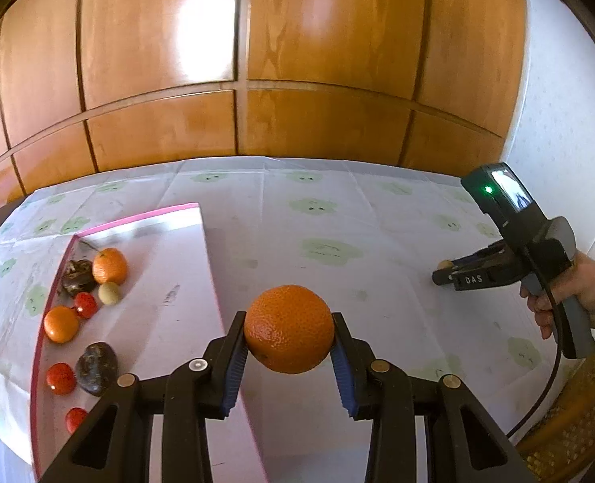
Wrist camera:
### Work out how far the dark fruit at column 77, row 276 is from the camera's viewpoint.
Approximately 0.175 metres.

### Find the distance between the mandarin at column 109, row 266 and the camera.
The mandarin at column 109, row 266 sits about 0.187 metres away.

### What's farther from the viewpoint: the whole pink-rimmed tray at column 163, row 268 or the small pale green fruit at column 109, row 292?
That's the whole pink-rimmed tray.

